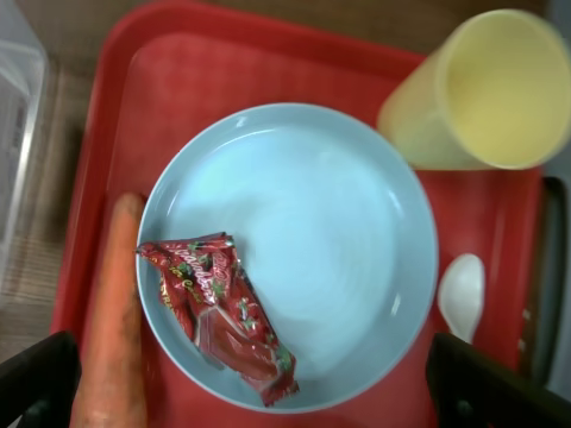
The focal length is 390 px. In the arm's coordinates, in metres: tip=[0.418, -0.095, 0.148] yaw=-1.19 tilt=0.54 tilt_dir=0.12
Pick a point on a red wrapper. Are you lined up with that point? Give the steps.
Red wrapper: pixel (221, 314)
Going straight down, the gripper lands at: (219, 286)
Error right in the picture ≈ 0.001 m
Error up in the picture ≈ -0.016 m
Picture right, in the arm's axes = (cos(yaw), sin(yaw)) = (cos(-1.19), sin(-1.19)) = (0.372, -0.928)
Picture up, in the arm's axes = (-sin(yaw), cos(yaw)) = (0.928, 0.372)
Move = error right × picture right + error up × picture up = 0.001 × (0.372, -0.928) + (-0.016) × (0.928, 0.372) = (-0.014, -0.007) m
Goal = tip + move = (0.418, -0.095) + (-0.014, -0.007) = (0.404, -0.102) m
Length of the move = √((-0.014)² + (-0.007)²) = 0.016 m
Lined up (within 0.02 m)? 0.016 < 0.02, so yes
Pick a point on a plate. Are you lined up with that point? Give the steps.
Plate: pixel (339, 239)
Going straight down, the gripper lands at: (219, 286)
Error right in the picture ≈ 0.079 m
Error up in the picture ≈ 0.029 m
Picture right, in the arm's axes = (cos(yaw), sin(yaw)) = (cos(-1.19), sin(-1.19)) = (0.372, -0.928)
Picture up, in the arm's axes = (-sin(yaw), cos(yaw)) = (0.928, 0.372)
Move = error right × picture right + error up × picture up = 0.079 × (0.372, -0.928) + 0.029 × (0.928, 0.372) = (0.056, -0.063) m
Goal = tip + move = (0.418, -0.095) + (0.056, -0.063) = (0.474, -0.158) m
Length of the move = √(0.056² + (-0.063)²) = 0.084 m
Lined up (within 0.02 m)? 0.084 ≥ 0.02, so no
